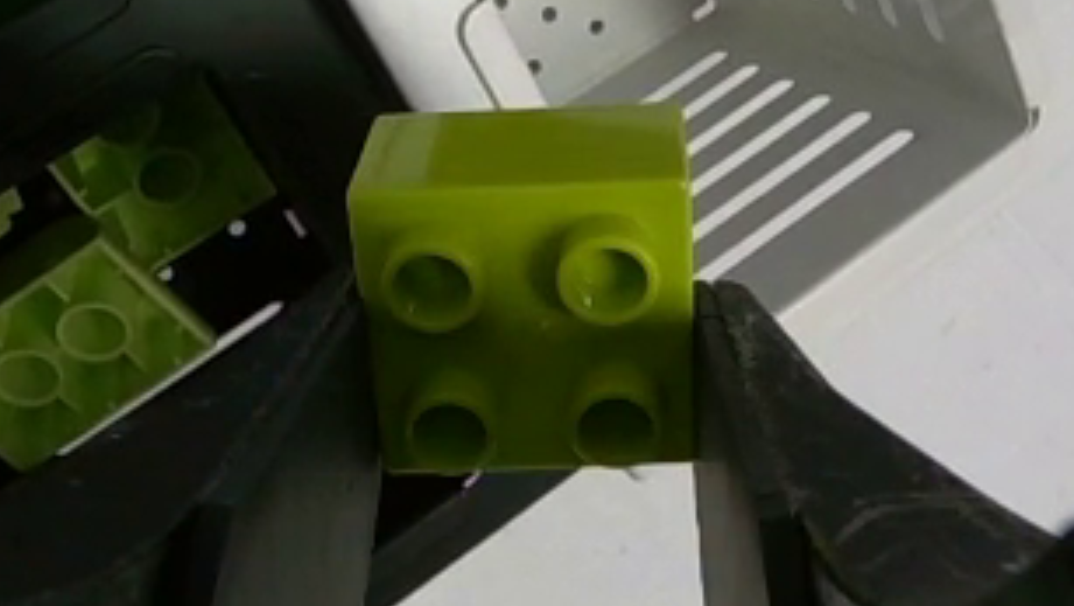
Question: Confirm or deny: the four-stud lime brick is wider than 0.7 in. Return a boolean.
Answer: true

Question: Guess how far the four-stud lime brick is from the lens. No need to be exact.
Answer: 5 in

